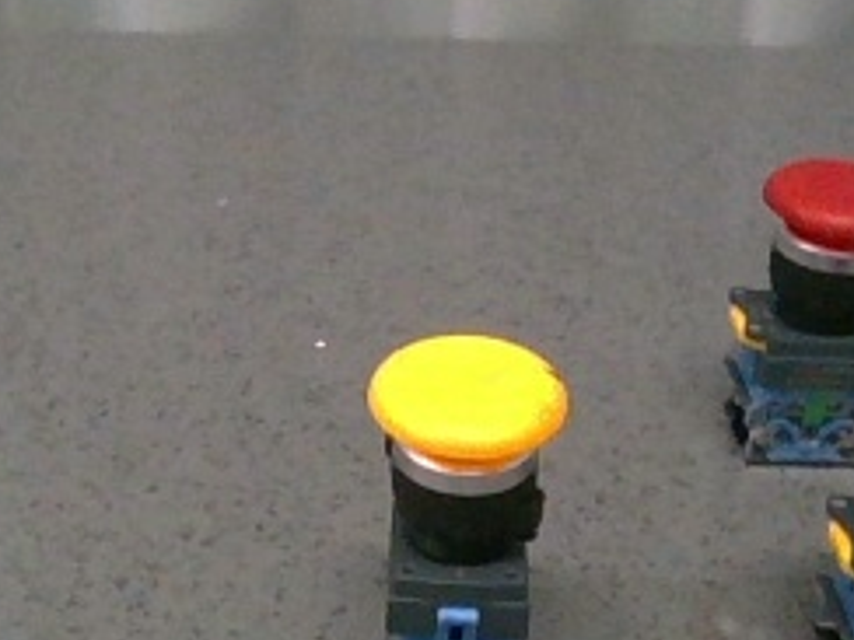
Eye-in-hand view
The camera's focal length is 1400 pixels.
Camera-to-yellow cap at (470, 403) range (cm)?
Answer:
27.0
Check whether the yellow cap at (470, 403) measures more than 7.4 cm from side to side. Write 1 for yes and 0 for no.
Answer:
0
